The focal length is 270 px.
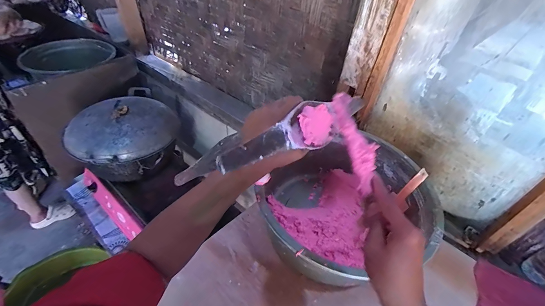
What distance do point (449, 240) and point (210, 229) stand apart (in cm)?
79.1

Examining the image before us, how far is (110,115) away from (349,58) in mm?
978

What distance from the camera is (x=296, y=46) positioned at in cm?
96.5

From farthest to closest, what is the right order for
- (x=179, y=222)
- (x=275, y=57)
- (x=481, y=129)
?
(x=275, y=57)
(x=481, y=129)
(x=179, y=222)

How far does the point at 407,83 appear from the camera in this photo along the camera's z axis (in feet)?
2.458

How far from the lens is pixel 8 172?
4.971 feet

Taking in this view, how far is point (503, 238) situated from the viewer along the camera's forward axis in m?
0.750

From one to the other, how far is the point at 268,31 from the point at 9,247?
196.8 cm

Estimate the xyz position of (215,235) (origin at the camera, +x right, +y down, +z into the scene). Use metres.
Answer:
(-0.142, 0.205, 0.673)

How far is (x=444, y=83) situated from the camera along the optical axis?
691 mm

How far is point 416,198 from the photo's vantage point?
664 millimetres

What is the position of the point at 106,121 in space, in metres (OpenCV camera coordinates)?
(-0.699, -0.133, 1.137)

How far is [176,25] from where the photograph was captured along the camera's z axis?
1.438 m

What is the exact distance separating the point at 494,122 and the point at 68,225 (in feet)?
7.369

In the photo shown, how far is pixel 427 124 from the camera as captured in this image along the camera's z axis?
0.776m

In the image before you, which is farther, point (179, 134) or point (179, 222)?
point (179, 134)

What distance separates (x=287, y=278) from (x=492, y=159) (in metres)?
0.609

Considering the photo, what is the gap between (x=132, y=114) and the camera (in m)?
1.201

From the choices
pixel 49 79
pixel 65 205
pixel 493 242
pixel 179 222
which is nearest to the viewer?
pixel 179 222

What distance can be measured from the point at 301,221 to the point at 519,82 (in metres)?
0.574

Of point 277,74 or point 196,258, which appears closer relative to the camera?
point 196,258

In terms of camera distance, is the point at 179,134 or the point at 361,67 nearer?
the point at 361,67

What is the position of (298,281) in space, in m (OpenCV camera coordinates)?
(0.059, 0.293, 0.617)
